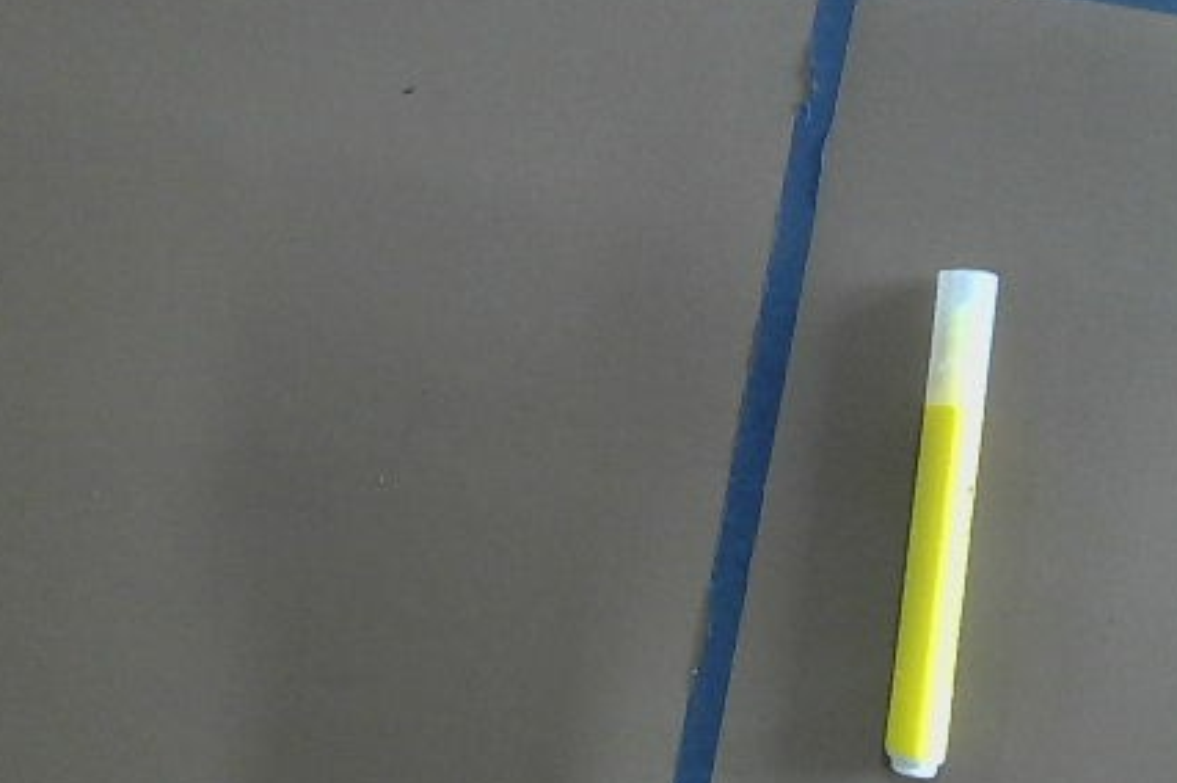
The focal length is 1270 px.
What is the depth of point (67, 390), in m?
0.35
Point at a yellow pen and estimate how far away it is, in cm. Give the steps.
Position in the image: (916, 737)
Edge pixels: (912, 776), (968, 272)
Size in pixels = √((968 − 912)² + (776 − 272)²) = 507 px
Physical size ≈ 13.1 cm
Distance = focal length × physical size ÷ size in pixels = 1270 × 13.1 ÷ 507 = 32.8 cm
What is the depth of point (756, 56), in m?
0.34
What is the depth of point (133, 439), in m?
0.35
